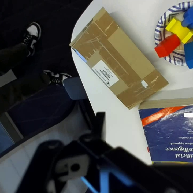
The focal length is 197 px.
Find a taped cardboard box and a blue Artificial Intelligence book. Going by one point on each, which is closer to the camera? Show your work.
Taped cardboard box: at (119, 59), depth ≈ 52.8 cm
Blue Artificial Intelligence book: at (175, 134), depth ≈ 62.1 cm
Compare the depths: 52.8 < 62.1
Answer: taped cardboard box
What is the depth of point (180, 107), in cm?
57.0
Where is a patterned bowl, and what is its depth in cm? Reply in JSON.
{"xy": [159, 32], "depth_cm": 48.8}
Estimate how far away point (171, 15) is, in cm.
47.0
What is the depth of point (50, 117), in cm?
203.3
